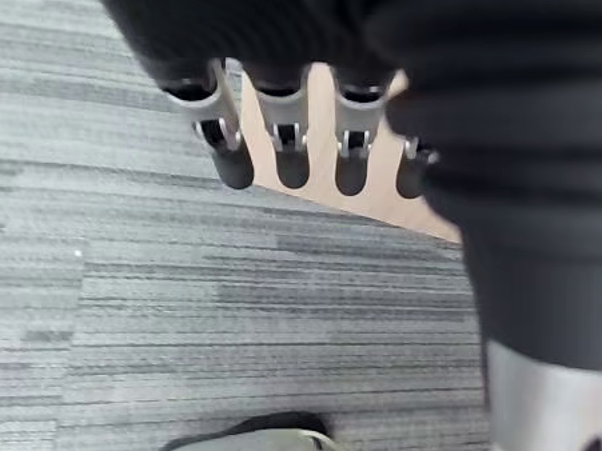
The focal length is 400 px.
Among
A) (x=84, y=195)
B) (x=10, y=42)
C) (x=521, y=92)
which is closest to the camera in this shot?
(x=521, y=92)

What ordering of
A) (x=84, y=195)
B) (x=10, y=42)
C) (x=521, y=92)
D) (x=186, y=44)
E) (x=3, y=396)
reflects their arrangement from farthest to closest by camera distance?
(x=10, y=42) → (x=84, y=195) → (x=3, y=396) → (x=186, y=44) → (x=521, y=92)

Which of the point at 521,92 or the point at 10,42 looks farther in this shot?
the point at 10,42

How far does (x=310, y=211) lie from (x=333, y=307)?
0.473 ft

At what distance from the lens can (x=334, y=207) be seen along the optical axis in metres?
0.540

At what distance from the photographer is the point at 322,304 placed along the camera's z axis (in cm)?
53.7

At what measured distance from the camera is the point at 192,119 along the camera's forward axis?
13.7cm

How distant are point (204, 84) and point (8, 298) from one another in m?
0.504

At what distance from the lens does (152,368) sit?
0.483 m

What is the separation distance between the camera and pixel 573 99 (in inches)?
1.42

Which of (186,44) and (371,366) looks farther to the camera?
(371,366)

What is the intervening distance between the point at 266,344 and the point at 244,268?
10.4 cm

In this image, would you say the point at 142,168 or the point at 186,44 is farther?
the point at 142,168

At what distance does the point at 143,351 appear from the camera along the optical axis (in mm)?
489

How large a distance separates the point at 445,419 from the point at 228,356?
11.66 inches

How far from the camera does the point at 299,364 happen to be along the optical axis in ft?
1.651

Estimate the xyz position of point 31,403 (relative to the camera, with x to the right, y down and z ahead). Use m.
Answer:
(-0.287, 0.192, 0.454)

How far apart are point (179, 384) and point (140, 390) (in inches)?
1.61

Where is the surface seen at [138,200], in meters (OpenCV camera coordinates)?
(-0.210, -0.030, 0.563)

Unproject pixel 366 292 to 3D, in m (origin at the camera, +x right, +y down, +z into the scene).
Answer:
(0.092, 0.095, 0.553)

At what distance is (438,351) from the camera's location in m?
0.535

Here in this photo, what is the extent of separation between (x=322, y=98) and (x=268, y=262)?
0.261 m

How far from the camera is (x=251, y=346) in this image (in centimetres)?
50.5
